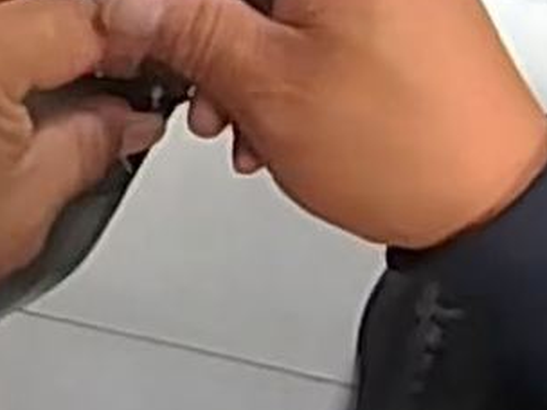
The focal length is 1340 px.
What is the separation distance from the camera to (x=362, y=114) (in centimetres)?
34.9

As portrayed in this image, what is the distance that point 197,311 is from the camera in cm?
87.7

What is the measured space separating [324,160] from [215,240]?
1.712 feet

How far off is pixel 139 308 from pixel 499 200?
1.774 ft

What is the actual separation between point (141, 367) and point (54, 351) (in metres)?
0.06

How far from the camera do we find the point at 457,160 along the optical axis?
34.8 cm

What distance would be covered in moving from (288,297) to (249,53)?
0.54m

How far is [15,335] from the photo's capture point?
849 mm

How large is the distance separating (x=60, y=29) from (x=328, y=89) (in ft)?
0.24

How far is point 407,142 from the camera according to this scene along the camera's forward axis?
0.35m

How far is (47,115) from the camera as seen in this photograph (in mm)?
375

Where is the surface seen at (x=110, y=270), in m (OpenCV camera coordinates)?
(-0.104, 0.042, 0.857)

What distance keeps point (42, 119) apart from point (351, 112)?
8.9 cm

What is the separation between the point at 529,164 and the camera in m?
0.35

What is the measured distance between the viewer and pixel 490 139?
1.145 feet

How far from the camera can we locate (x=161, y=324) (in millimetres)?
870

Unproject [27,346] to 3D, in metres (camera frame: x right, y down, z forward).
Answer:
(-0.157, 0.090, 0.851)

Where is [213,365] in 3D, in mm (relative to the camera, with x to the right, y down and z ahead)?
(-40, 106, 882)

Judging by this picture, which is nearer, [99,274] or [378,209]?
[378,209]
